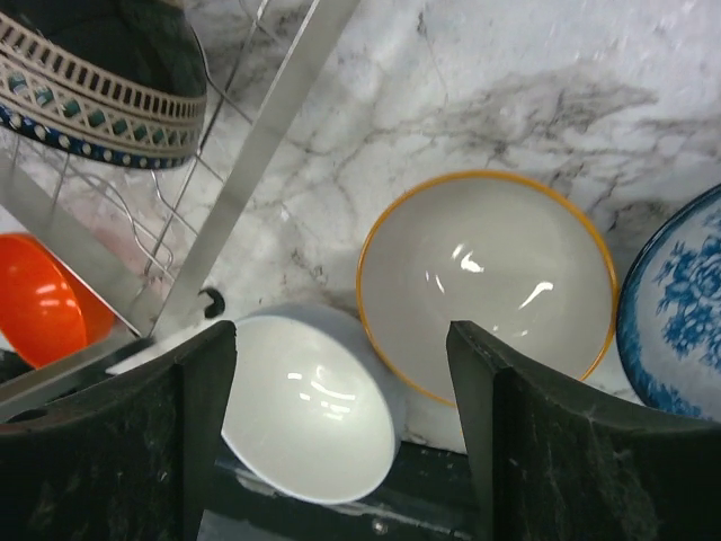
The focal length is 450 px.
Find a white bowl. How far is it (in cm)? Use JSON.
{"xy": [489, 248], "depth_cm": 22.4}
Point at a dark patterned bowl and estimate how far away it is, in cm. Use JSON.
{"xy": [104, 76], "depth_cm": 16.4}
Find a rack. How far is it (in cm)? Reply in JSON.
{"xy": [131, 281], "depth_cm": 27.9}
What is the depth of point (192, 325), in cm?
33.9
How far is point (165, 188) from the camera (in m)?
0.310
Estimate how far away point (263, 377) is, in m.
0.284
